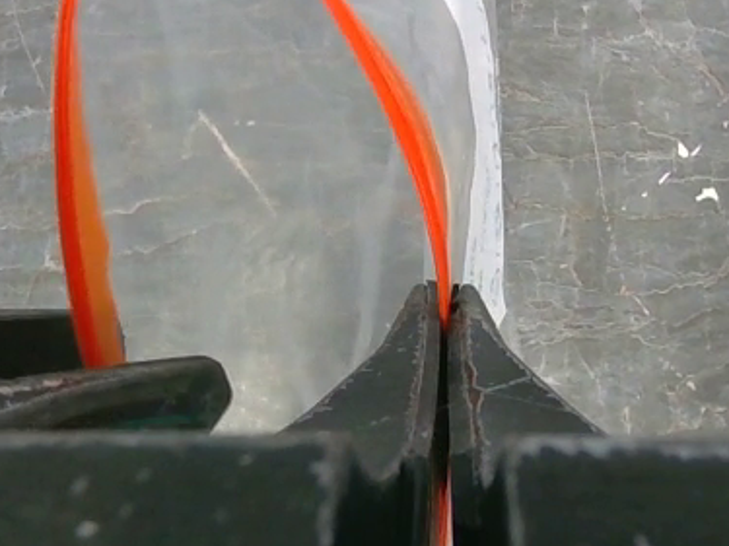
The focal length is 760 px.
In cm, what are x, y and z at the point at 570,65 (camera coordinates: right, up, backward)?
(10.3, 10.4, -36.6)

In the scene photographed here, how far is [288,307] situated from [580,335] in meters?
0.135

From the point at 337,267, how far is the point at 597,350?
4.98 inches

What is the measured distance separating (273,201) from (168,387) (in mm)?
238

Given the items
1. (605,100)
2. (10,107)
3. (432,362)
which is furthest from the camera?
(10,107)

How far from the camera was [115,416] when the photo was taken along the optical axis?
12.8 centimetres

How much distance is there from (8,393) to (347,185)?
26.1 cm

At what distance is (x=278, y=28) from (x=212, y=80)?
0.141 feet

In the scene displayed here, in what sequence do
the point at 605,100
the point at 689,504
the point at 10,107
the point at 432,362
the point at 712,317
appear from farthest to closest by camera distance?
1. the point at 10,107
2. the point at 605,100
3. the point at 712,317
4. the point at 432,362
5. the point at 689,504

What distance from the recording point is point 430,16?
38.1 centimetres

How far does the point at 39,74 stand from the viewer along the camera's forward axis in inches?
15.63

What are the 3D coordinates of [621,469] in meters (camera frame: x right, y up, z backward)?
(0.012, -0.009, -0.034)

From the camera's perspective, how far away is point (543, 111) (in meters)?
0.364

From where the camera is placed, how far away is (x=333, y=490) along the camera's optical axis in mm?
35

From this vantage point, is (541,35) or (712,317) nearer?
(712,317)

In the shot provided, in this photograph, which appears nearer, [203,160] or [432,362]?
[432,362]

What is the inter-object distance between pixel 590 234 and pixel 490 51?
0.346ft

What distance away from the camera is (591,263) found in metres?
0.349

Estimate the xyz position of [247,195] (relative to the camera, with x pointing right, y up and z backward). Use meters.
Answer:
(-0.055, 0.038, -0.373)

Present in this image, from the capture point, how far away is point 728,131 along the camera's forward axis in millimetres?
352

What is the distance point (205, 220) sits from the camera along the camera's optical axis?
37.3 centimetres

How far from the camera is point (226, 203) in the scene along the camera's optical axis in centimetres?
37.3

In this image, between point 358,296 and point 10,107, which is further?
point 10,107
